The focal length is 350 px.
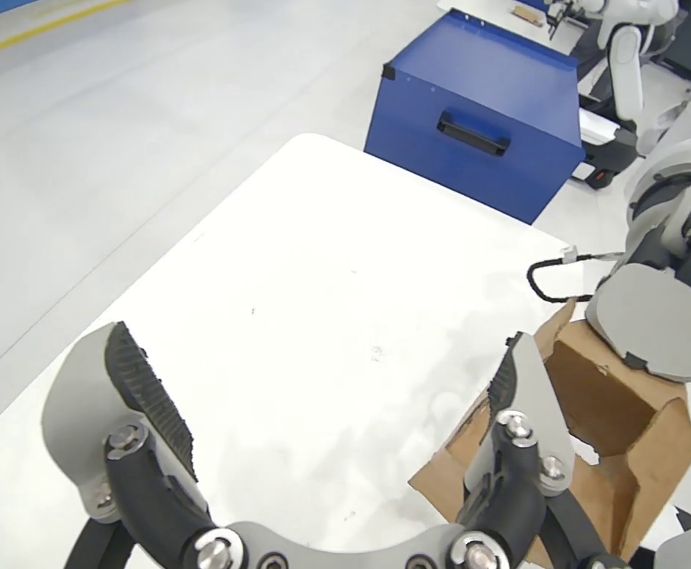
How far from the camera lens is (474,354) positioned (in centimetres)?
46.9

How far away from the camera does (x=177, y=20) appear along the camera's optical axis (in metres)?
2.695

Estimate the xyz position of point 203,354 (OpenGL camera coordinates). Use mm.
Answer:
(-165, -80, -397)

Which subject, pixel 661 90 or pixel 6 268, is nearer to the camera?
pixel 6 268

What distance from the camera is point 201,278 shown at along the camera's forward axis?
0.464 metres

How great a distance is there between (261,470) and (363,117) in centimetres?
229.1

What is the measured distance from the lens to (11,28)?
7.350 ft

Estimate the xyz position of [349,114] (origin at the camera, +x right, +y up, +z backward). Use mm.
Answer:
(22, 1033, -2257)

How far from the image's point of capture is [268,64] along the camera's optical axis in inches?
97.57

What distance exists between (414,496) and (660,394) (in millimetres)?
267

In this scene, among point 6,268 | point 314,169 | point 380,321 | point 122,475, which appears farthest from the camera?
point 6,268

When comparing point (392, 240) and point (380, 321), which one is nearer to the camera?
point (380, 321)

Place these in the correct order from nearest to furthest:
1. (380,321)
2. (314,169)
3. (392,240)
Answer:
(380,321) → (392,240) → (314,169)

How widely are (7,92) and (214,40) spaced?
52.11 inches

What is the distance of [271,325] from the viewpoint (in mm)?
440

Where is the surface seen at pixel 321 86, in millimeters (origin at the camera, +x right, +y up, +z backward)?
(-158, 1281, -2410)

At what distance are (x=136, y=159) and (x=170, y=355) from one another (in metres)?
1.610

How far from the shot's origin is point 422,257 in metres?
0.569

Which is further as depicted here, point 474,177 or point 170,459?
point 474,177

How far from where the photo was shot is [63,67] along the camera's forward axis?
80.52 inches

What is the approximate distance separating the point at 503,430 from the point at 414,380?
358 mm

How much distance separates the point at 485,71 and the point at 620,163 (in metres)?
1.901

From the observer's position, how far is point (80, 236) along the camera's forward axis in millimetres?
1323
